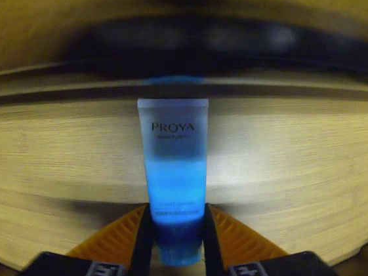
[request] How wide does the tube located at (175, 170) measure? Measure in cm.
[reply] 3 cm
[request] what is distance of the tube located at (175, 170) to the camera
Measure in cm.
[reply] 11 cm
